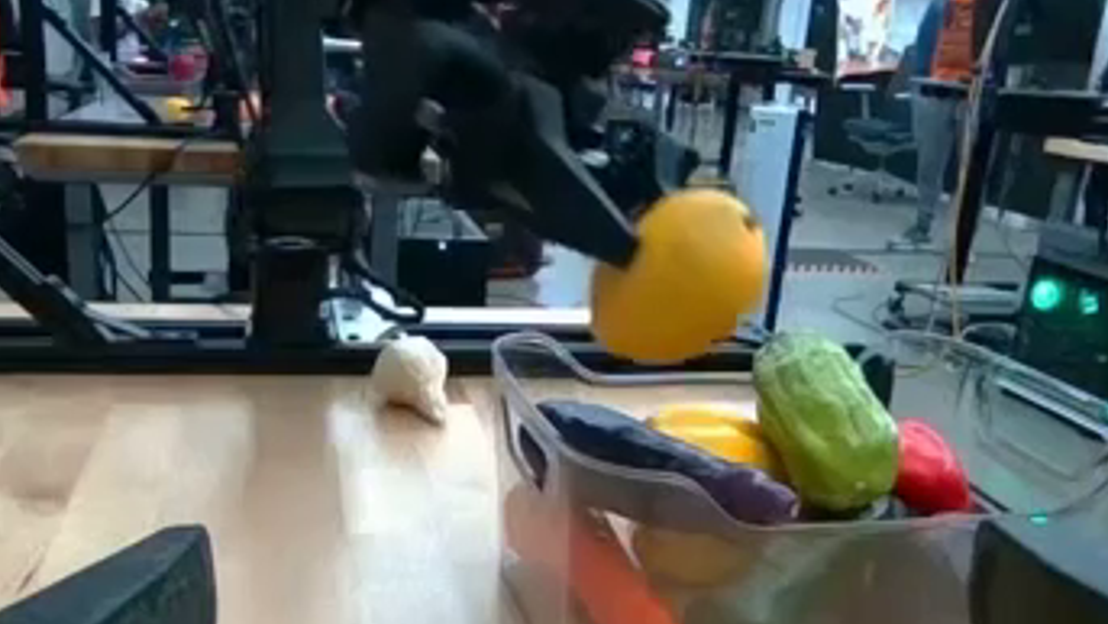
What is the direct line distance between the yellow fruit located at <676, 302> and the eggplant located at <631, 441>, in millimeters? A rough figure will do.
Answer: 69
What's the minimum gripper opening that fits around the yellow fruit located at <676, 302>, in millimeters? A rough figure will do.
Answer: 47
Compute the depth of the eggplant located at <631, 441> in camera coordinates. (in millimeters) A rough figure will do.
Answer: 432
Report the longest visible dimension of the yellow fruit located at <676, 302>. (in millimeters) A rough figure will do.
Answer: 71
